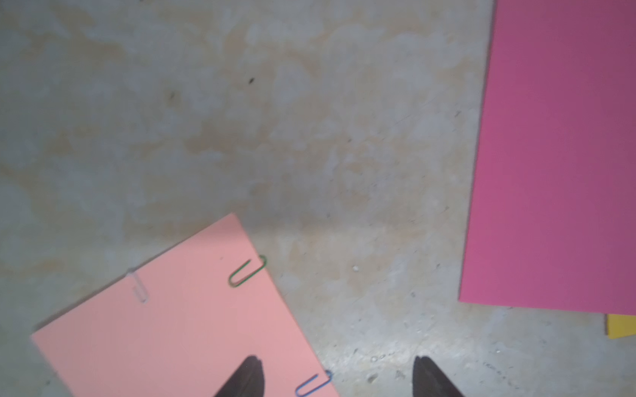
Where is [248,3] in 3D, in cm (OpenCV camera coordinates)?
(-4.2, -11.1, 16.9)

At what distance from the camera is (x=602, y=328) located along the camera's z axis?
0.168 metres

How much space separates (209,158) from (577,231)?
25.5 cm

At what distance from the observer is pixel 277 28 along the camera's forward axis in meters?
0.169

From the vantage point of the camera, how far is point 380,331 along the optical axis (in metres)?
0.167

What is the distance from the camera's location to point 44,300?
0.544 ft

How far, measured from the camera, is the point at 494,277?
167 mm

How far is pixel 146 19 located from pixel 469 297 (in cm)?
26.6

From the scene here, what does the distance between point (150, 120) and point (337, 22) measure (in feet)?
0.428

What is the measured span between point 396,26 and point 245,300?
0.193m

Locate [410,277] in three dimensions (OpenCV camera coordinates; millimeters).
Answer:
(64, 51, 168)

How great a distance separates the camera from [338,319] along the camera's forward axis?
16.7 cm

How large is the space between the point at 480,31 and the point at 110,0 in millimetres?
229

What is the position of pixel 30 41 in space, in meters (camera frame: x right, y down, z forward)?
(-0.169, -0.086, 0.168)

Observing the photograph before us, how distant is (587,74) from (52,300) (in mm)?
377

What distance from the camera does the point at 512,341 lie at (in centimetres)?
16.7

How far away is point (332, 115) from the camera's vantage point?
0.169m

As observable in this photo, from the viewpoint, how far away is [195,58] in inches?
6.64
